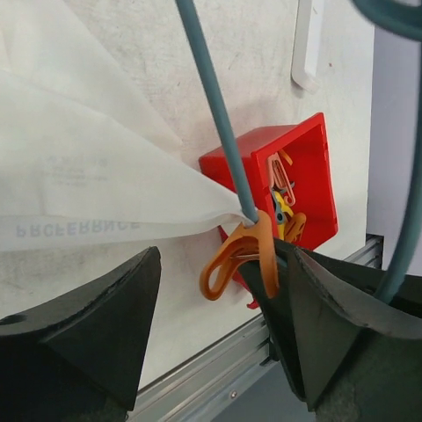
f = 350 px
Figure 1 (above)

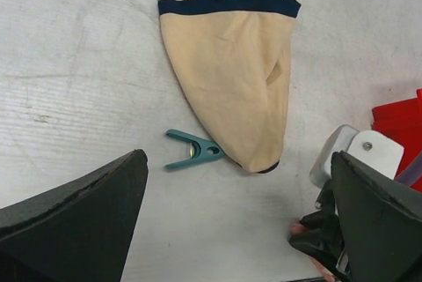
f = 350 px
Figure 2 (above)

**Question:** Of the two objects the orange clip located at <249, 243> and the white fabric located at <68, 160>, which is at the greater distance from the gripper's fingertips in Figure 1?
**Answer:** The white fabric

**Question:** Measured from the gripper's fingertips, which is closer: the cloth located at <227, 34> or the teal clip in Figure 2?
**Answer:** The teal clip

